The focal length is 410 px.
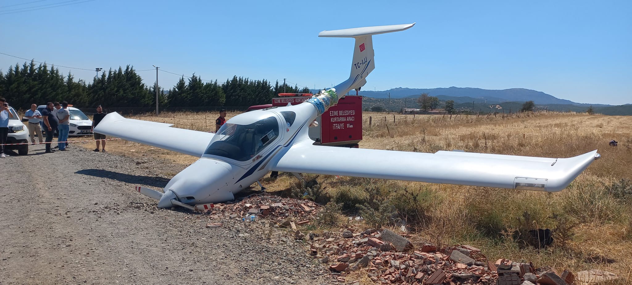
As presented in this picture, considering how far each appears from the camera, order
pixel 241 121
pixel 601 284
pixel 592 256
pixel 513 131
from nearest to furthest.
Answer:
pixel 601 284, pixel 592 256, pixel 241 121, pixel 513 131

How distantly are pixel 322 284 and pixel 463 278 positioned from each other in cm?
161

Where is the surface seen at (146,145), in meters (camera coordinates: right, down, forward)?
(-7.78, 0.14, 18.64)

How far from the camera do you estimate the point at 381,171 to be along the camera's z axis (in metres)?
7.96

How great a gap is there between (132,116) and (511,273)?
44.1m

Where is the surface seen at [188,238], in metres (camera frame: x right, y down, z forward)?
(-1.90, 1.43, 6.05)

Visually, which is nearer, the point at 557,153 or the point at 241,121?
the point at 241,121

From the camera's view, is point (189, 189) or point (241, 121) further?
point (241, 121)

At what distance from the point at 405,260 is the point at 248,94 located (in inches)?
2357

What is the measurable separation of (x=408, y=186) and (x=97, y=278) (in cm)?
694

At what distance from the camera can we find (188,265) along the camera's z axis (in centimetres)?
511

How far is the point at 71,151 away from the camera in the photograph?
14.6 metres

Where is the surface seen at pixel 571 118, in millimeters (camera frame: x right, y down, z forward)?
(23330, -2194, 37094)

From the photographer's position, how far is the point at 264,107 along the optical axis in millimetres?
16750

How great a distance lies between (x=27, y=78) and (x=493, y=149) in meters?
42.9

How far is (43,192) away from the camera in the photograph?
8.62m

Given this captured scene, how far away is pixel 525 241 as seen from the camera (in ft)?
20.3

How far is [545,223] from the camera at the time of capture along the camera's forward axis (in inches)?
275

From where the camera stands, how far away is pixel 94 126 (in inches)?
591

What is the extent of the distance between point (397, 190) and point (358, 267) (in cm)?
418

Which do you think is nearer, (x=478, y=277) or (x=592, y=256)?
(x=478, y=277)

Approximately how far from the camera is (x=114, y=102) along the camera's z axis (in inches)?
1825

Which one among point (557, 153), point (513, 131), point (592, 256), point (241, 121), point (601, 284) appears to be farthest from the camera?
point (513, 131)
